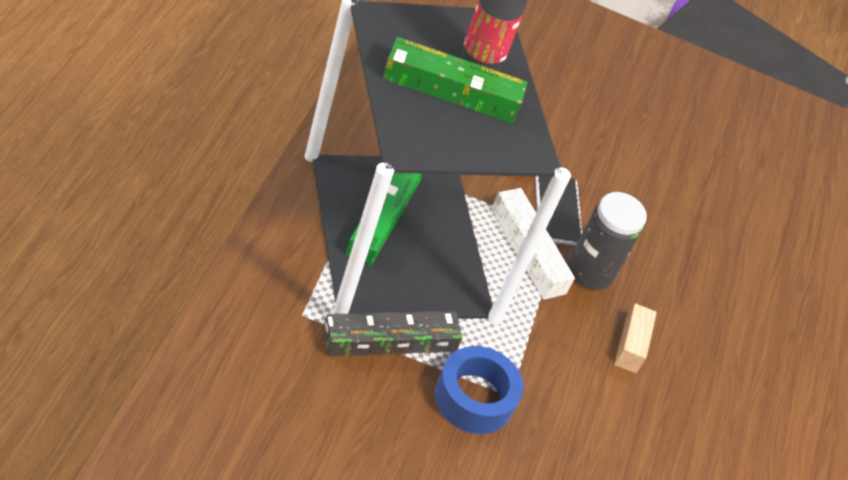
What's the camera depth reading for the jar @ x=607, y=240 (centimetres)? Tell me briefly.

Close to 191 cm.

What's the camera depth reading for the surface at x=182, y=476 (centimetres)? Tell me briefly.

Close to 164 cm.

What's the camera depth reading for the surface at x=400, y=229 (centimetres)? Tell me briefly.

Close to 197 cm.

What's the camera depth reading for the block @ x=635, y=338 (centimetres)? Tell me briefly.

Close to 190 cm.

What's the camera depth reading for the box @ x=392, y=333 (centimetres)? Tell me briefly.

Close to 181 cm.

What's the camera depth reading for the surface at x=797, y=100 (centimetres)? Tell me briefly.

Close to 241 cm.

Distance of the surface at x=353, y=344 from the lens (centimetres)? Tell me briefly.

Depth: 179 cm.

